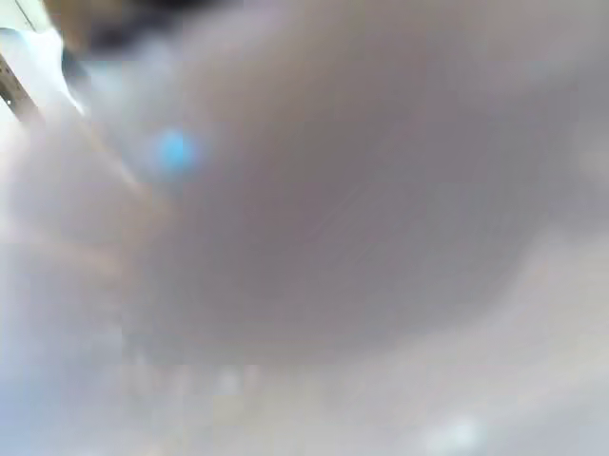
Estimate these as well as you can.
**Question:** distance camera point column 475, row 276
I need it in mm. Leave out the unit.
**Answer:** 113

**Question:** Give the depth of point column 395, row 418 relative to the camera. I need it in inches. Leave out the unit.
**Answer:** 3.9

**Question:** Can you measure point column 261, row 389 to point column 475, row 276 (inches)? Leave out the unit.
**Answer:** 3.7

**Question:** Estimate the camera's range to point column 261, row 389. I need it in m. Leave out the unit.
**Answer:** 0.111

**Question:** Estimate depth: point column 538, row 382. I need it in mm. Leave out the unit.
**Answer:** 95

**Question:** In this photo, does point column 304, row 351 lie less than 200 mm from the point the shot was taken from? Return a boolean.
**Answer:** True

